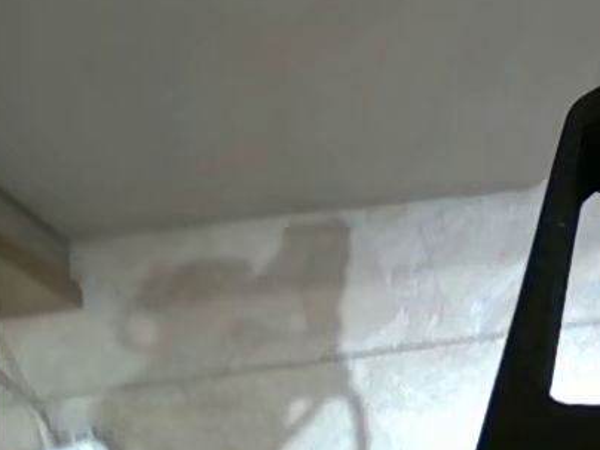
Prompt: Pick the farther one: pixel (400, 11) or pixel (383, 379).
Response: Pixel (383, 379).

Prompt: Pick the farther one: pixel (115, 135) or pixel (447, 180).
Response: Pixel (447, 180).

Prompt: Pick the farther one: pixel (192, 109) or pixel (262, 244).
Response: Pixel (262, 244).

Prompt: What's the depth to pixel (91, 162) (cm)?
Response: 72.3 cm.

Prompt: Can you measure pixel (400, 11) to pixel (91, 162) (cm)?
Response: 29.0 cm.

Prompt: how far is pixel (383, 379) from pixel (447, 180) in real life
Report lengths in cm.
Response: 18.1 cm.

